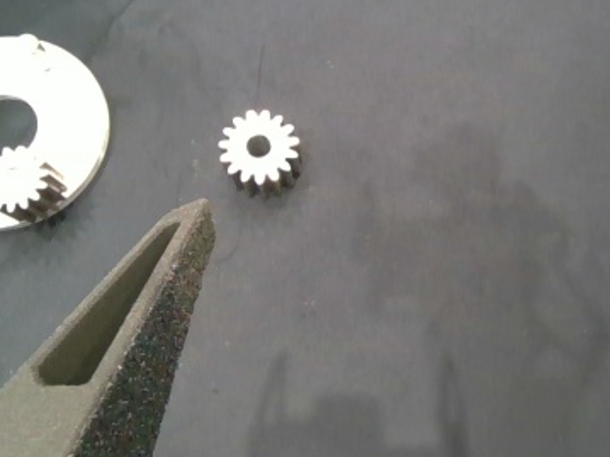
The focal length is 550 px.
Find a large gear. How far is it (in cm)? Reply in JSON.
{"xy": [259, 157], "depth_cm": 37.2}
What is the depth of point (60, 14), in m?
0.397
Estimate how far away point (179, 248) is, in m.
0.104
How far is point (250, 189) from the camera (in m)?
0.365
